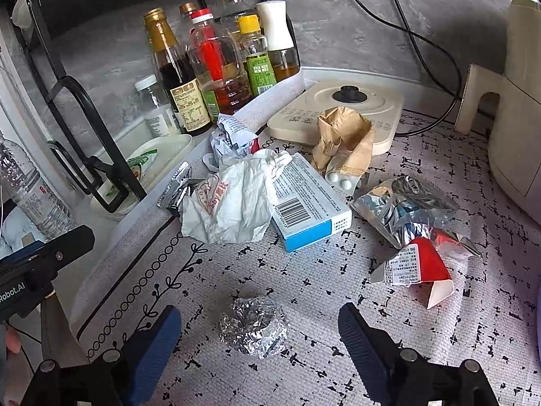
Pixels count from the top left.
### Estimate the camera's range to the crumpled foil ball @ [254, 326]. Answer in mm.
141 millimetres.

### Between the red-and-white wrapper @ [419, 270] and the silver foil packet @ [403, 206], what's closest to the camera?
The red-and-white wrapper.

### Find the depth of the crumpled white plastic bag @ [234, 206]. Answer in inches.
8.5 inches.

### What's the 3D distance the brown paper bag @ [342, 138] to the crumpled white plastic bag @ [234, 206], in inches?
5.4 inches.

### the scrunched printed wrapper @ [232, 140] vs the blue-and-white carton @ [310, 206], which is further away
The scrunched printed wrapper.

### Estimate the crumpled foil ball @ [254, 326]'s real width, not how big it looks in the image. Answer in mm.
44 millimetres.

